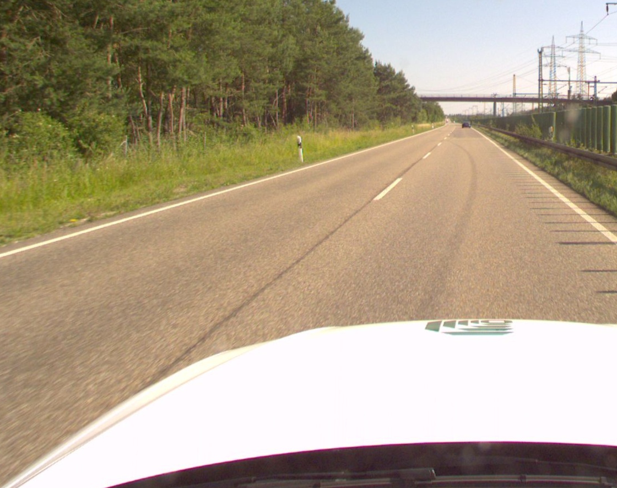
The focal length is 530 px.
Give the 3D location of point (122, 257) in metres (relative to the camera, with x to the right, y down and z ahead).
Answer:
(-2.05, 0.08, 7.31)

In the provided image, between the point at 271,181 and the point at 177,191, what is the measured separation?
236 centimetres

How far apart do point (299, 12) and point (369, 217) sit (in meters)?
34.1

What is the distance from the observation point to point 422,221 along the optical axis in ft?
26.9

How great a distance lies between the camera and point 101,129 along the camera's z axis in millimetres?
16003

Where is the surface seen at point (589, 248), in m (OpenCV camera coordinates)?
(3.27, 0.15, 5.89)

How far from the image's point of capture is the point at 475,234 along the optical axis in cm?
712

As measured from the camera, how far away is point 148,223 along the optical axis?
9.67 metres

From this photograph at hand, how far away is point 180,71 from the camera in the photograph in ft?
68.2

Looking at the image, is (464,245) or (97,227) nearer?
(464,245)

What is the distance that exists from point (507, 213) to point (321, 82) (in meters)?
33.9

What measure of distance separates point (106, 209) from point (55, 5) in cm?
770

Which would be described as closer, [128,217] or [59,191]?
[128,217]

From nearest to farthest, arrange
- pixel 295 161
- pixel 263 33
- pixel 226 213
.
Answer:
pixel 226 213 → pixel 295 161 → pixel 263 33

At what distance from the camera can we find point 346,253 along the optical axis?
657 cm

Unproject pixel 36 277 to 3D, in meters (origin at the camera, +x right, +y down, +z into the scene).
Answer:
(-2.64, 0.24, 6.70)

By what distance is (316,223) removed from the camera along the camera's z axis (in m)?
8.55

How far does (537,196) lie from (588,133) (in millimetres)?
5772

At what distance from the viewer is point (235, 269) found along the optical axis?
630 cm

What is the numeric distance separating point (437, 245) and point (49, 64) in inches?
521

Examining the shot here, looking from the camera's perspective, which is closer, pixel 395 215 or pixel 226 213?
pixel 395 215

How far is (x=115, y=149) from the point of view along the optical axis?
16.8 m

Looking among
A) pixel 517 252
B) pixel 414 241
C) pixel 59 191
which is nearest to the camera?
pixel 517 252
